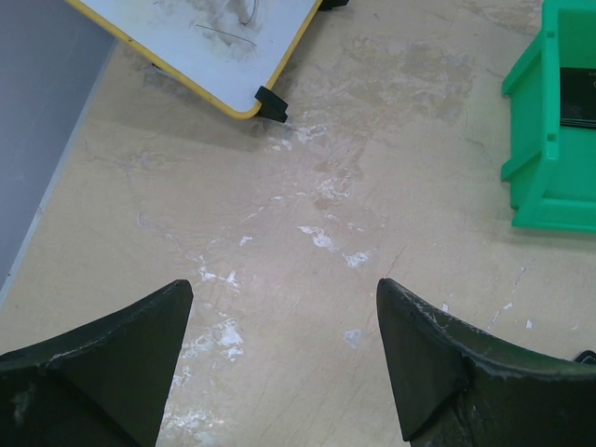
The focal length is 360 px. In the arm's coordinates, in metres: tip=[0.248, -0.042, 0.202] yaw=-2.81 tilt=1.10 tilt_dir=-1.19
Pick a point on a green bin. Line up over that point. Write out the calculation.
Green bin: pixel (549, 171)
Where the gripper would land: (309, 309)
Offset right in the picture ≈ 0.185 m
Offset up in the picture ≈ 0.095 m
Picture right, in the arm's axes = (cos(yaw), sin(yaw)) = (cos(-2.81), sin(-2.81)) = (-0.946, -0.326)
Picture up, in the arm's axes = (-sin(yaw), cos(yaw)) = (0.326, -0.946)
Move = offset right * picture right + offset up * picture up = 0.185 * (-0.946, -0.326) + 0.095 * (0.326, -0.946) = (-0.144, -0.150) m
New position = tip + move = (0.248, -0.042) + (-0.144, -0.150) = (0.104, -0.192) m
Length of the move = sqrt((-0.144)^2 + (-0.150)^2) = 0.208 m
Lined up before the move (within 0.02 m)? 0.208 >= 0.02, so no
